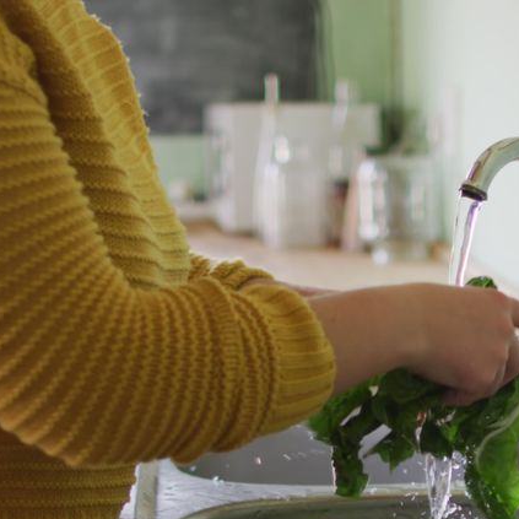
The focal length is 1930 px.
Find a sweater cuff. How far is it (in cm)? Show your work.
Location: (293, 356)
Edge pixels: (282, 286), (302, 420)
Apparent span = sqrt((302 - 282)^2 + (420 - 286)^2) = 135 px
Physical span: about 9.5 cm
Depth = focal length * physical span / apparent span = 1930 * 9.5 / 135 = 135.8 cm
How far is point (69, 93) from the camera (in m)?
1.368
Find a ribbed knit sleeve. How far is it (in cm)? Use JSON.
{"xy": [43, 279], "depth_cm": 125.8}
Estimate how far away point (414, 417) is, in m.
1.547
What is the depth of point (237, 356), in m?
1.326
